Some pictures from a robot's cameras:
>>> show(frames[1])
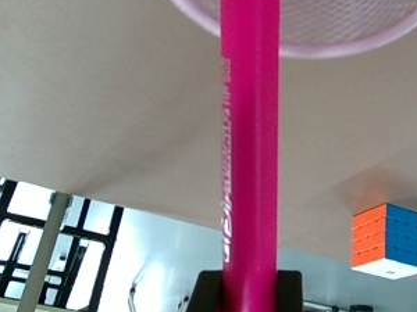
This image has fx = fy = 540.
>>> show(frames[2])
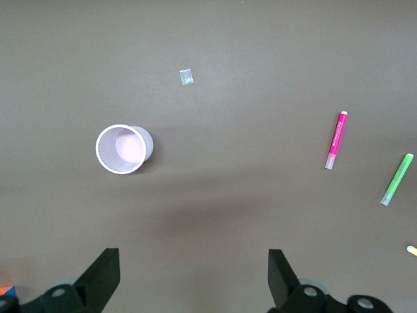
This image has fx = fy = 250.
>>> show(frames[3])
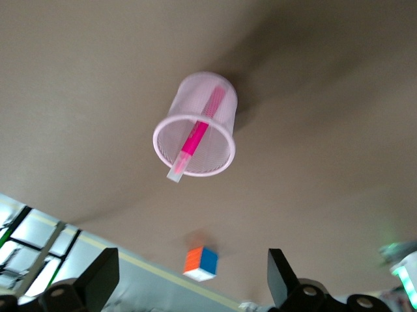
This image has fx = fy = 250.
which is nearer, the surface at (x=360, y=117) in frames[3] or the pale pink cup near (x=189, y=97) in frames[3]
the pale pink cup near (x=189, y=97) in frames[3]

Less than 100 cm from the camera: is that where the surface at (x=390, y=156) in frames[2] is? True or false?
true

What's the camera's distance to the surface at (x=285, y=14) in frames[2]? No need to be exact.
about 52 cm

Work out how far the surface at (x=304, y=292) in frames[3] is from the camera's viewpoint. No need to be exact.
about 10 cm

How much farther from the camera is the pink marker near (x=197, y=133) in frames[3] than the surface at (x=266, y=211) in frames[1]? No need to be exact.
16 cm

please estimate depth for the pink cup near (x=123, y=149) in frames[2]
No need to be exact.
about 54 cm

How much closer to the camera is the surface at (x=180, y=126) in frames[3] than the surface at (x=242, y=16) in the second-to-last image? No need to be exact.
18 cm

